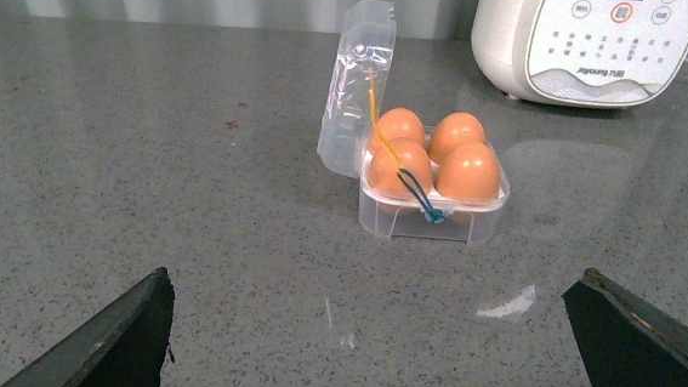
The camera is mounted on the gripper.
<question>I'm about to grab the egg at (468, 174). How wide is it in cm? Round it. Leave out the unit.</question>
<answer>4</answer>
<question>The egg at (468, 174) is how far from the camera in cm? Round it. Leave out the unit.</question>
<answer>31</answer>
